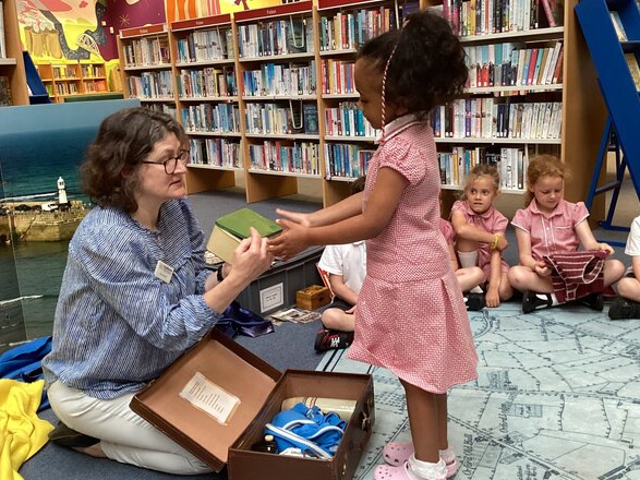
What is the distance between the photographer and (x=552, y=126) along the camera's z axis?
420 cm

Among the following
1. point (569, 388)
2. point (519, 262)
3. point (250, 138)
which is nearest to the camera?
point (569, 388)

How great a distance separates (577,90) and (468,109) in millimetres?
762

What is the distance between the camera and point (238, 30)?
6.17m

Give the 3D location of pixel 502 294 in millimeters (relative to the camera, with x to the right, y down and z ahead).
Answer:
(982, 291, 3404)

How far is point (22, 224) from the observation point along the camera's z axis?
306 centimetres

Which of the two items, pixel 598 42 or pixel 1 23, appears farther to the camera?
pixel 598 42

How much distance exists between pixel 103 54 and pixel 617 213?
921cm

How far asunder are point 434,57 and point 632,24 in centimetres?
342

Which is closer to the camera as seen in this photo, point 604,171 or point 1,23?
point 1,23

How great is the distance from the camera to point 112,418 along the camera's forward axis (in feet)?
6.49

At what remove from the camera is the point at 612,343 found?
2.83 m

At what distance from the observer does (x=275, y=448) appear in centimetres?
187

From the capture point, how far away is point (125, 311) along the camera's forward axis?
1.83 meters

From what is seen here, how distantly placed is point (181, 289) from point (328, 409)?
25.3 inches

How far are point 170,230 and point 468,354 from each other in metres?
1.05

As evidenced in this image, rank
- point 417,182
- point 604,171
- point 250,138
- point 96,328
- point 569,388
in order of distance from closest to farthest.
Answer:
point 417,182, point 96,328, point 569,388, point 604,171, point 250,138

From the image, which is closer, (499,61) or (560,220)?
(560,220)

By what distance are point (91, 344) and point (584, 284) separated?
92.6 inches

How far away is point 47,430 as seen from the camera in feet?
7.51

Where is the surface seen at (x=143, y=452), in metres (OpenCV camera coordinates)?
(-0.57, 0.69, 2.04)

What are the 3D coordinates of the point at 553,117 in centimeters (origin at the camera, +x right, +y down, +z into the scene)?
(154, -81, 417)

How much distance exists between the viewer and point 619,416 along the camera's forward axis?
2.20m
